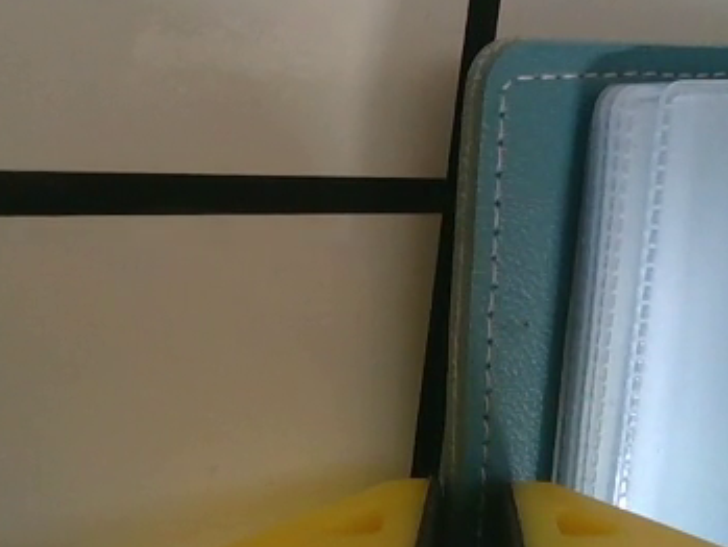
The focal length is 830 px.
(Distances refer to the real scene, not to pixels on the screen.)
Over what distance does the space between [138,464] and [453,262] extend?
39 millimetres

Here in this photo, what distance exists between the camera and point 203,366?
87 mm

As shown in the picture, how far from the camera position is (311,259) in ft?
0.29

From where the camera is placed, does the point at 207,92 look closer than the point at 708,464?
Yes

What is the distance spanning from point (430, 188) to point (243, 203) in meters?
0.02

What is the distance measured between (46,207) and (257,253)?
2.0cm

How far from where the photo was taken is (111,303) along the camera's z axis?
8.1cm

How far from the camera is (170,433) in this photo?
88mm

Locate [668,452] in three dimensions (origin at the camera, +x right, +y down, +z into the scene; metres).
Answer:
(0.039, 0.023, 0.105)

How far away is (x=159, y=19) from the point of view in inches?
2.92

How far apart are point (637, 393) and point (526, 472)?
0.02m

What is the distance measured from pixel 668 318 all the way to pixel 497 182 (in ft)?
0.10

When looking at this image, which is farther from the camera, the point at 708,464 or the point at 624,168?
the point at 708,464

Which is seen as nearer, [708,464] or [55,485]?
[55,485]

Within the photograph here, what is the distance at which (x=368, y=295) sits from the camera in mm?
92

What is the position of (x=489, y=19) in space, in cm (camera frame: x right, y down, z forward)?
(1.3, -2.7, 8.7)

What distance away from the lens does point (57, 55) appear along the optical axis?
0.07 meters

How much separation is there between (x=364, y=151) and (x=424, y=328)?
2.3cm

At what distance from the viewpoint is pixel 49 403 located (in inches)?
3.22

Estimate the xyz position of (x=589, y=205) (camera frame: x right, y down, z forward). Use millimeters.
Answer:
(24, -7, 86)

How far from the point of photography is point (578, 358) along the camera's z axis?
0.09 m
